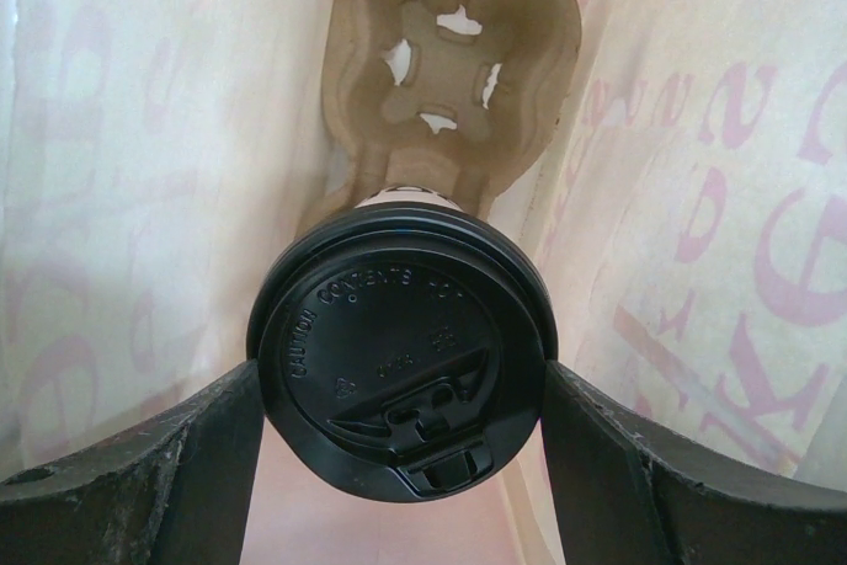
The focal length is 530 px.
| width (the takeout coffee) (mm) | 75 |
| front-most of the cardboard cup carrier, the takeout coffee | takeout coffee |
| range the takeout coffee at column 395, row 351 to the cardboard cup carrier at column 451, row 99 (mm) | 134 |
